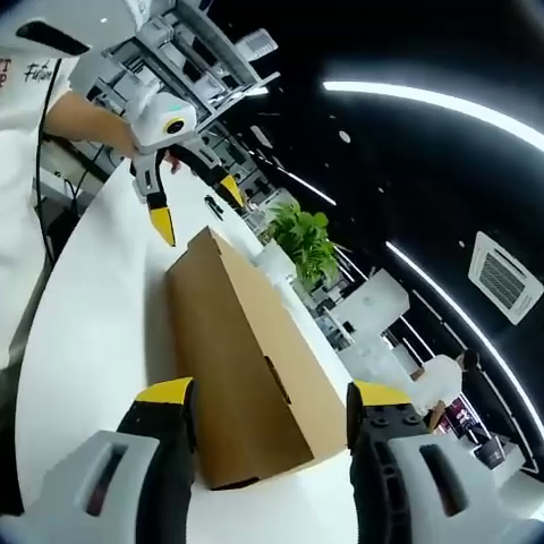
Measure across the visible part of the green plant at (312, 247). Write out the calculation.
True size ≈ 34.7 cm
Opposite edges: (282, 204), (332, 276)
Size in pixels = √((332 - 282)² + (276 - 204)²) = 88 px
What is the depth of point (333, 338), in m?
4.10
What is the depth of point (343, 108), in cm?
244.3
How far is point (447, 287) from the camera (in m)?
3.00
